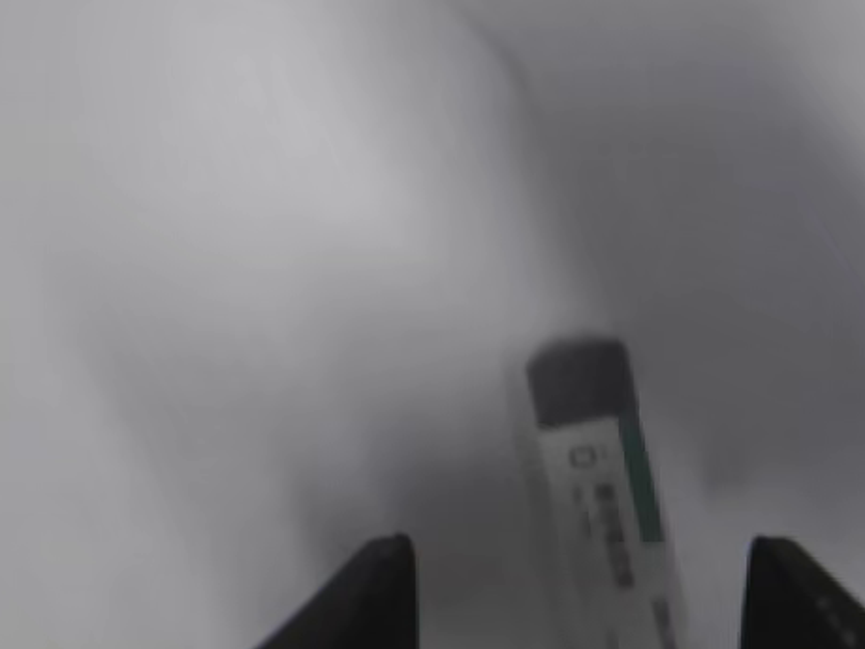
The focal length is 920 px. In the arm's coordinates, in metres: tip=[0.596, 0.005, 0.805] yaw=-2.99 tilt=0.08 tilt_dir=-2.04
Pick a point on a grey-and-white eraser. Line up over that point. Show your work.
Grey-and-white eraser: pixel (623, 597)
Where the gripper would land: (569, 527)
Gap right in the image ≈ 0.009 m
Gap up in the image ≈ -0.013 m
Image right, in the arm's axes = (cos(yaw), sin(yaw)) = (cos(-2.99), sin(-2.99)) = (-0.989, -0.151)
Image up, in the arm's axes = (-sin(yaw), cos(yaw)) = (0.151, -0.989)
Move = gap right × image right + gap up × image up = 0.009 × (-0.989, -0.151) + (-0.013) × (0.151, -0.989) = (-0.011, 0.011) m
Goal = tip + move = (0.596, 0.005) + (-0.011, 0.011) = (0.585, 0.016) m
Distance to move = √((-0.011)² + 0.011²) = 0.016 m
Lined up to begin with (within 0.02 m)? 0.016 < 0.02, so yes
